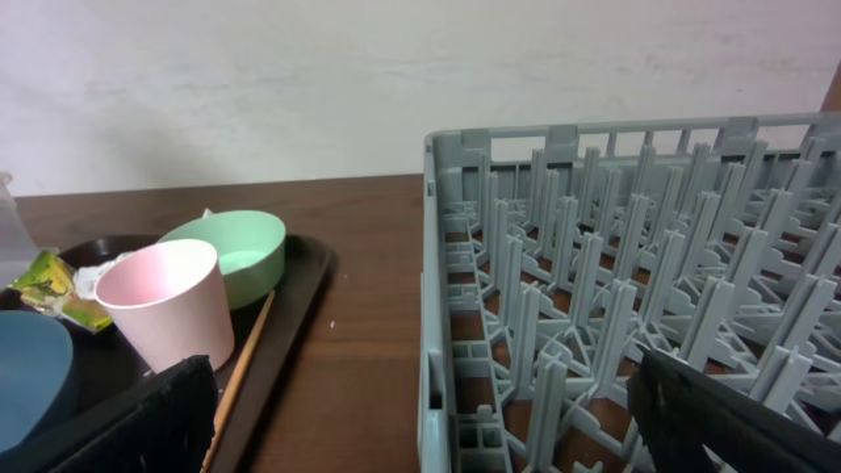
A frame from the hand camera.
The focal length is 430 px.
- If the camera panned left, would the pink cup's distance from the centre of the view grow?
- No
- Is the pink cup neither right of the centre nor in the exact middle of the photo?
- Yes
